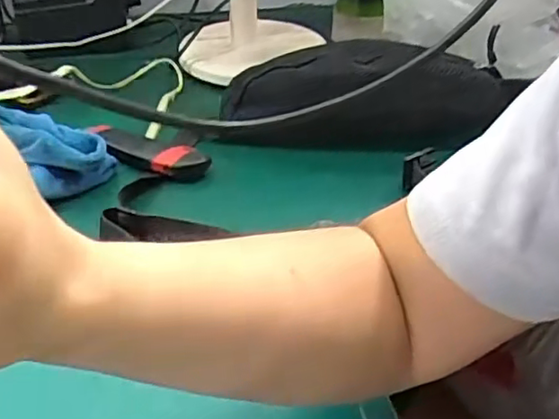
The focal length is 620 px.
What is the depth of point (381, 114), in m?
0.588
